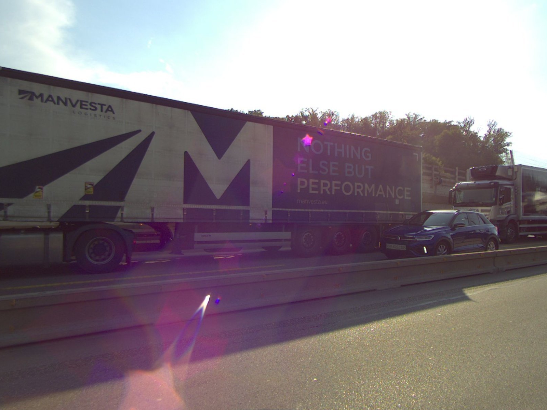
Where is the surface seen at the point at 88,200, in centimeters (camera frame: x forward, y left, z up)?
(725, 402, 10)

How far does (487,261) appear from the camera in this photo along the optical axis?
8521mm

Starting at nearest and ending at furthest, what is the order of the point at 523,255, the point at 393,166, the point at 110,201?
1. the point at 110,201
2. the point at 523,255
3. the point at 393,166

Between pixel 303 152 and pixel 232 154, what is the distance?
241 cm

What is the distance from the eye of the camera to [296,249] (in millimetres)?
10387

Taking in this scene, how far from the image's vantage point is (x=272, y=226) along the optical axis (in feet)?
34.1

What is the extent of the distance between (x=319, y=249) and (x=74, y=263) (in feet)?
24.8

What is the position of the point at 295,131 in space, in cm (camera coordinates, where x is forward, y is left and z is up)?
(1021, -65, 215)

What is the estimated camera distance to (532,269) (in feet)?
28.3

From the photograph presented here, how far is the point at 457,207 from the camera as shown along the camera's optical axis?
57.4 ft

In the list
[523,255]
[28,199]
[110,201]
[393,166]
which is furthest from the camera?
[393,166]

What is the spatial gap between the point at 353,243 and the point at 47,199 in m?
9.09

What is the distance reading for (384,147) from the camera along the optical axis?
12.4 metres

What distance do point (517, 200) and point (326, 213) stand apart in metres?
12.2

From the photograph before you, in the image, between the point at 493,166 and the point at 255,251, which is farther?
the point at 493,166

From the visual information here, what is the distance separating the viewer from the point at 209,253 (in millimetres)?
10808

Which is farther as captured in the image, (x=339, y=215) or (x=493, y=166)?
(x=493, y=166)

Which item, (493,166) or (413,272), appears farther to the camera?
(493,166)

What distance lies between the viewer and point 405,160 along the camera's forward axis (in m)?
13.0

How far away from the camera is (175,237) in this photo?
1064 centimetres

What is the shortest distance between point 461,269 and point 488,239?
3.66m

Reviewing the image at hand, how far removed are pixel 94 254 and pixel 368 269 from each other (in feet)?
19.6

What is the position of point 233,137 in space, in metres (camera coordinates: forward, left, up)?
(9.18, 1.10, 1.76)
